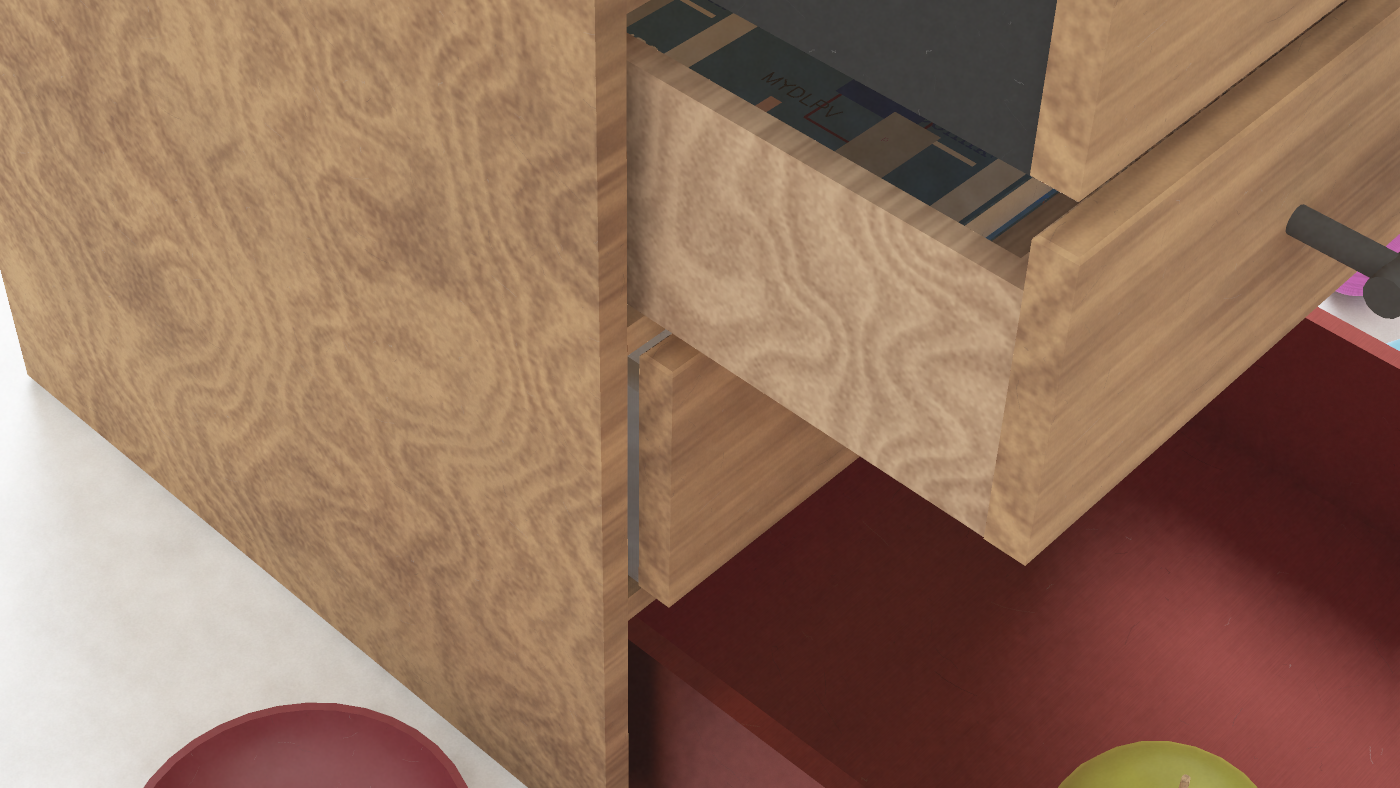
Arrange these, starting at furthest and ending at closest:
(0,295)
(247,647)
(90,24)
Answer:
(0,295)
(247,647)
(90,24)

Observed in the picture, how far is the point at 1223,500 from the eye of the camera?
2.679ft

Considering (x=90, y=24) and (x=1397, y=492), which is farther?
(x=1397, y=492)

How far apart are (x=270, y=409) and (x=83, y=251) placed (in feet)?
0.33

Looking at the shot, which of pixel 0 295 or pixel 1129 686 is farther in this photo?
pixel 0 295

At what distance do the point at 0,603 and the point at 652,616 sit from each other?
0.23 meters

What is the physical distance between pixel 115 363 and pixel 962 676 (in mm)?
318

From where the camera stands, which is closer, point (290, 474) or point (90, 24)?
point (90, 24)

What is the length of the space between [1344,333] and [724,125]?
344 millimetres

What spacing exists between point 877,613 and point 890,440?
0.842ft

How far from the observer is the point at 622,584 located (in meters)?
0.64

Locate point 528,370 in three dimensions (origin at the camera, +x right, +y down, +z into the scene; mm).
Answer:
(-46, -6, 595)

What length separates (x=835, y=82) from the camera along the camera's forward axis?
61.8cm

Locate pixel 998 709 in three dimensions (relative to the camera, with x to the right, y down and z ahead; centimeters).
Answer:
(9.9, 10.5, 74.5)

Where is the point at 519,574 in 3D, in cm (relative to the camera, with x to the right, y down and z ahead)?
(-5.3, 5.3, 66.0)

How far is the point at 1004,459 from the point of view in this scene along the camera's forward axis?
1.630 feet

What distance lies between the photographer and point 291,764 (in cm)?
72.8

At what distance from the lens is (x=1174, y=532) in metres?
0.81

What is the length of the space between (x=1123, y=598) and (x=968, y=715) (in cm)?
7.8

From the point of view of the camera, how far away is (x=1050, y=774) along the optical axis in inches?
28.61

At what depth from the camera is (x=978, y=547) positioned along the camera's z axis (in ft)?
2.62

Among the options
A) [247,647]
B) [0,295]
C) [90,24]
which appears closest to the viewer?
[90,24]

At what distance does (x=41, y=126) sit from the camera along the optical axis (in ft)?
2.42
